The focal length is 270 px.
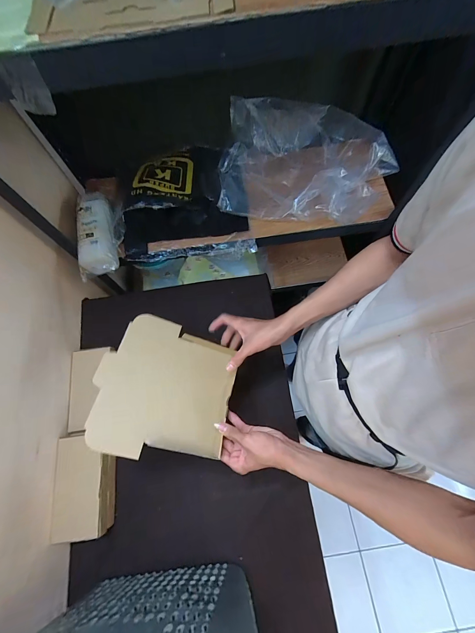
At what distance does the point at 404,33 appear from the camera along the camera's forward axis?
36.8 centimetres

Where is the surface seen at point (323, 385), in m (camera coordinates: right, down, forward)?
(0.150, 0.120, 0.466)

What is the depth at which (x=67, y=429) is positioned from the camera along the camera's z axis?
64.8 cm

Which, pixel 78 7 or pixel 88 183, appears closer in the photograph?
pixel 78 7

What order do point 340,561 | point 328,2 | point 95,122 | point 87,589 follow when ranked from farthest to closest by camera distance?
point 340,561 > point 95,122 > point 87,589 > point 328,2

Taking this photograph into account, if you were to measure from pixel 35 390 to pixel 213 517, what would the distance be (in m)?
0.511

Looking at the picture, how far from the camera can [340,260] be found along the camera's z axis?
111.5cm

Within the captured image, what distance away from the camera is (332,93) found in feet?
2.229

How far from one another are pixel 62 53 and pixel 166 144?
50.2 centimetres

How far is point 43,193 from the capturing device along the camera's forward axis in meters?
0.763

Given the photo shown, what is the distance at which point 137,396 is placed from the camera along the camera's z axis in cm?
47.9

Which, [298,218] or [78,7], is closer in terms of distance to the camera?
[78,7]

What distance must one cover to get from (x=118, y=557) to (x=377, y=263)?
2.604ft

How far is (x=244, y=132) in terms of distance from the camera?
75.0 cm

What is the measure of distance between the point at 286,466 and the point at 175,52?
24.09 inches

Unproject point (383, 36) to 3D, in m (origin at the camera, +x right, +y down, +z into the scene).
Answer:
(0.199, -0.383, 0.363)

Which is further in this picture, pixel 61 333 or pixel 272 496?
pixel 61 333

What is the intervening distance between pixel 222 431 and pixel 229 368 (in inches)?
4.47

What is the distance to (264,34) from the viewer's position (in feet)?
1.154

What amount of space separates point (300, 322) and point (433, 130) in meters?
0.819

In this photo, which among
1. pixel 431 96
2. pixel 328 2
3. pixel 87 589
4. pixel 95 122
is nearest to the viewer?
pixel 328 2

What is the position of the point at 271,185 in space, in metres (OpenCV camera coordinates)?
(0.099, -0.387, 0.786)

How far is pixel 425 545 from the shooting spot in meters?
0.340
